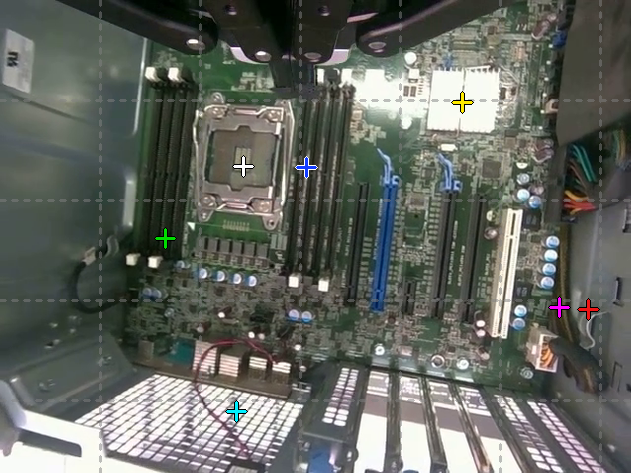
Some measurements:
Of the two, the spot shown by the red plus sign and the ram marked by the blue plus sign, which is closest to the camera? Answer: the spot shown by the red plus sign
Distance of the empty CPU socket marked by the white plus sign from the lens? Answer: 30 cm
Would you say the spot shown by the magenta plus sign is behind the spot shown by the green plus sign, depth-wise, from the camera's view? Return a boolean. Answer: false
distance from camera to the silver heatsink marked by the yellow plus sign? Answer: 27 cm
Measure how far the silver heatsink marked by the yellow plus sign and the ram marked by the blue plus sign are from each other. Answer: 12 cm
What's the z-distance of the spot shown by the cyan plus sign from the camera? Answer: 24 cm
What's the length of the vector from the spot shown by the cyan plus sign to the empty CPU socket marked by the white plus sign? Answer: 17 cm
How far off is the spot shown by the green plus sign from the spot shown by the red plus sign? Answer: 30 cm
